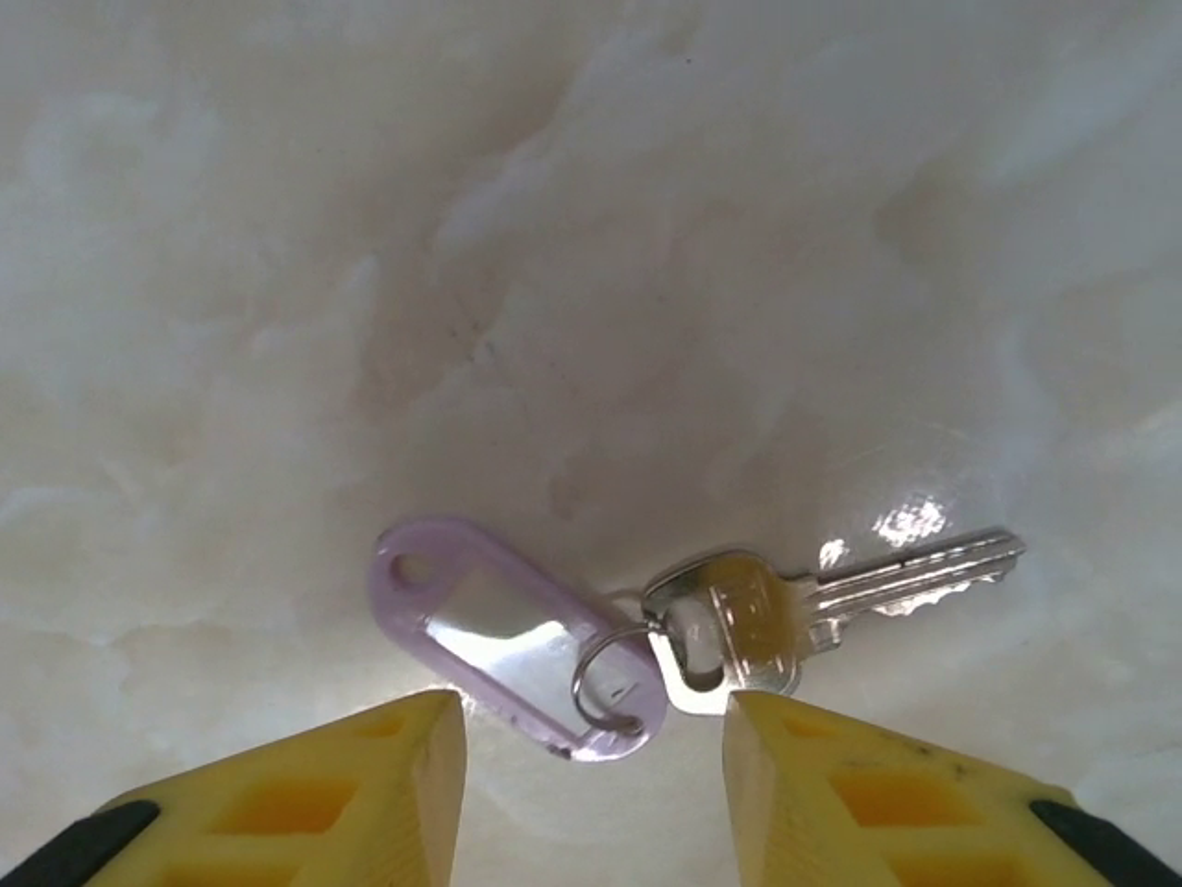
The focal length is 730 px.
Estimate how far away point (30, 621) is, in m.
0.110
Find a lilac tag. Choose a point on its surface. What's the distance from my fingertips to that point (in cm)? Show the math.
Where the fingertips would meet: at (596, 725), depth ≈ 9.3 cm
Lilac tag: at (470, 608), depth ≈ 10.6 cm
Forward = object depth − fingertip depth = 10.6 − 9.3 = 1.3 cm
Right of the fingertips ≈ -1.8 cm
Down from the fingertips ≈ -1.2 cm
Straight-line distance = √(forward² + right² + down²) = √(1.3² + (-1.8)² + (-1.2)²) = 2.5 cm
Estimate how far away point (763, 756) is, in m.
0.074
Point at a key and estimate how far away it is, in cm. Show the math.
Pixel: (735, 627)
Opposite edges: (655, 652), (1021, 543)
Apparent size = √((1021 − 655)² + (652 − 543)²) = 382 px
Real size ≈ 5.4 cm
Depth = focal length × real size / apparent size = 730 × 5.4 / 382 = 10.3 cm
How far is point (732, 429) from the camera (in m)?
0.097
